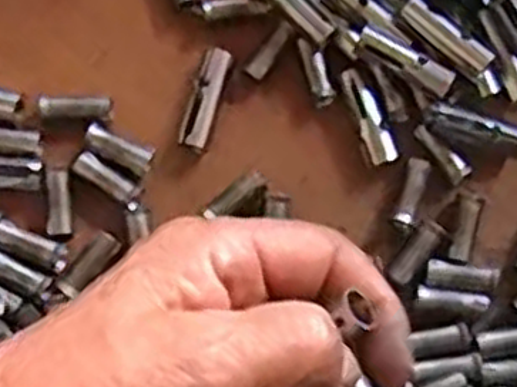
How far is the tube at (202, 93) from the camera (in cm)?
35.1
